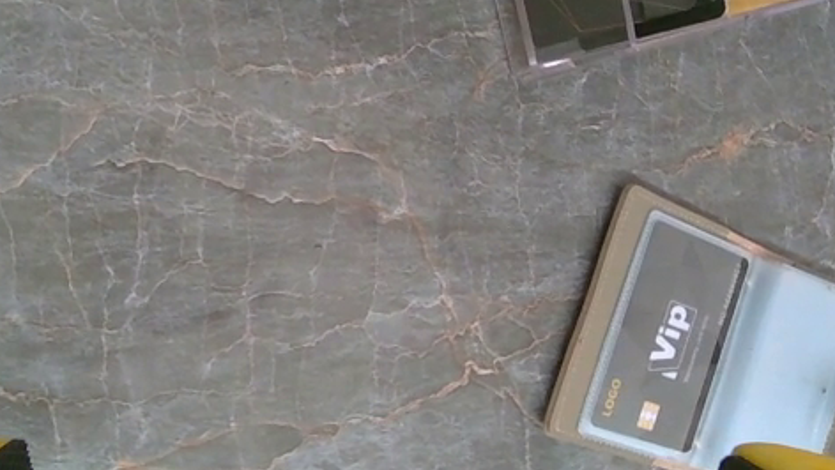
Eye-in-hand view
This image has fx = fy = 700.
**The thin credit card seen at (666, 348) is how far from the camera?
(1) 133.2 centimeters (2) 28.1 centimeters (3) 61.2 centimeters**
2

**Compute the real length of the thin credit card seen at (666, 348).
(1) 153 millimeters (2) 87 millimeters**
2

